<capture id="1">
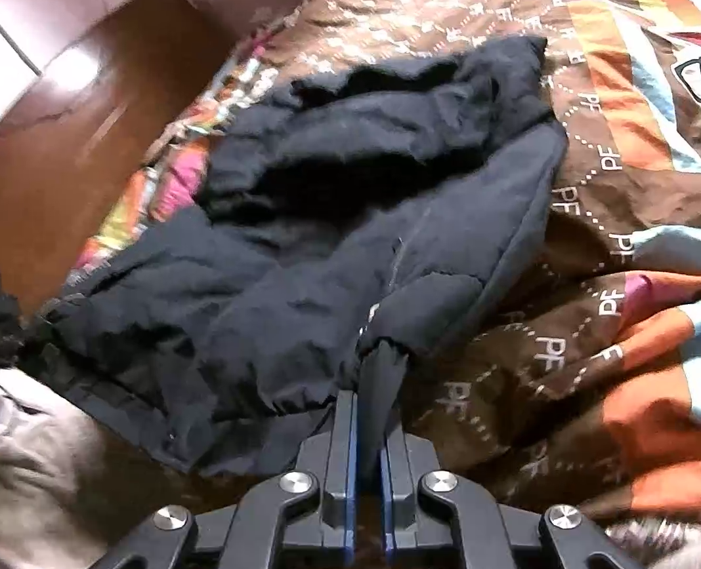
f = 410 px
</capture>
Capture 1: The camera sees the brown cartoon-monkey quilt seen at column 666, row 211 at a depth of 29 centimetres.
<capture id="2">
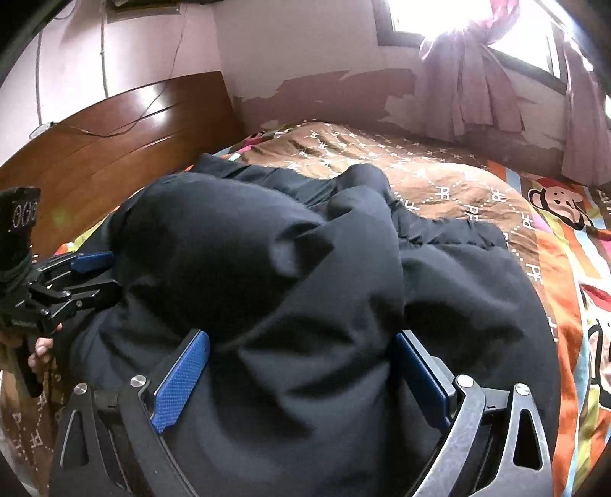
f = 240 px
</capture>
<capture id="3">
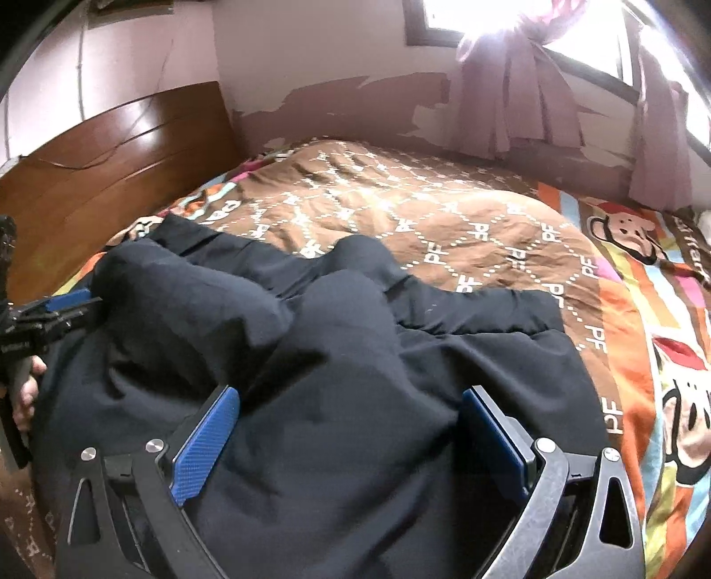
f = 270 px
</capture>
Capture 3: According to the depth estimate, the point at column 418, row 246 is 35 centimetres from the camera.
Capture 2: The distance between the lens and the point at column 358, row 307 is 9 centimetres.
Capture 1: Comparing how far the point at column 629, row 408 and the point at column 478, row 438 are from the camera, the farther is the point at column 478, row 438.
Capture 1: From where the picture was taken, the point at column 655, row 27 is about 45 centimetres away.
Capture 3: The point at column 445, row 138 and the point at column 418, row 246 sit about 70 centimetres from each other.
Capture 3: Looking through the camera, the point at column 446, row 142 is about 77 centimetres away.
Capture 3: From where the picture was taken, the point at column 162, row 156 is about 73 centimetres away.
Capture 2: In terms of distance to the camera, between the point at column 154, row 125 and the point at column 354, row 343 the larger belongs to the point at column 154, row 125.
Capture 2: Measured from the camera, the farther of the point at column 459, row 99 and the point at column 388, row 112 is the point at column 388, row 112.
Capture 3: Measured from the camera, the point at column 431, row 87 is 68 centimetres away.
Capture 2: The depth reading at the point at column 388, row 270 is 10 centimetres.
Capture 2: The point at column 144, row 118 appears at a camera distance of 68 centimetres.
